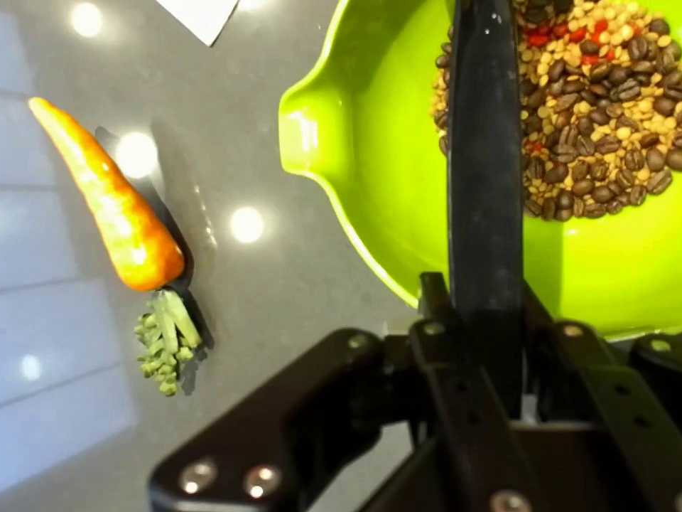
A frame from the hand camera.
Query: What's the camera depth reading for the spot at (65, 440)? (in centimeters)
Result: About 45.3 centimeters.
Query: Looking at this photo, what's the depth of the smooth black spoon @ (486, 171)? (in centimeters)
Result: About 13.8 centimeters.
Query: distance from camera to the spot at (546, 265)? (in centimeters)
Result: About 25.6 centimeters.
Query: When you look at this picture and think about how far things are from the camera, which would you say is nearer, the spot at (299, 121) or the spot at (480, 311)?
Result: The spot at (480, 311).
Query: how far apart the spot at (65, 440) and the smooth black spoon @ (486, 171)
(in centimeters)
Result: About 44.8 centimeters.
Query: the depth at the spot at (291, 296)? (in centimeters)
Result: About 34.5 centimeters.
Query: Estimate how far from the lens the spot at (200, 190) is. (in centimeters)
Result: About 36.9 centimeters.
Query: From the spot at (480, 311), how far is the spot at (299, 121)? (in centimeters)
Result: About 13.9 centimeters.
